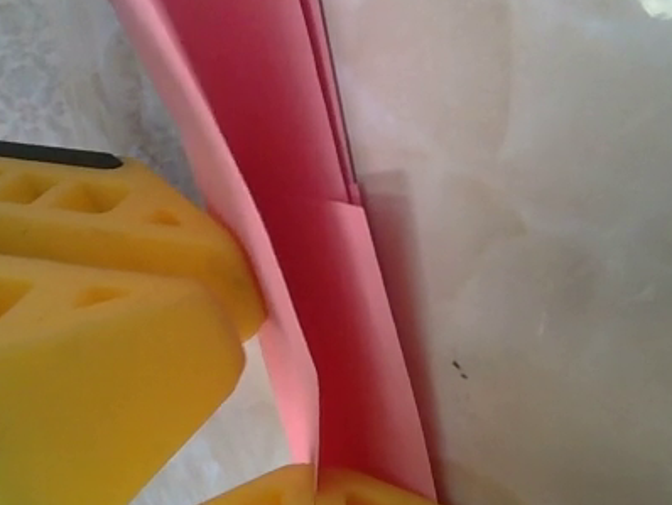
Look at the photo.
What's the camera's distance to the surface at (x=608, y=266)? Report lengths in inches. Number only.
2.1
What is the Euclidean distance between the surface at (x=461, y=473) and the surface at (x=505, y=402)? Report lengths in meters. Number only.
0.014
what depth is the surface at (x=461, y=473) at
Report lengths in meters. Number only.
0.075
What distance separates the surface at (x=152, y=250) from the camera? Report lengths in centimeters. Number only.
9.4
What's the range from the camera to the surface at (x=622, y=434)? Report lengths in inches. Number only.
2.2
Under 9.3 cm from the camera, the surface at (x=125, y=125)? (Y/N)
N
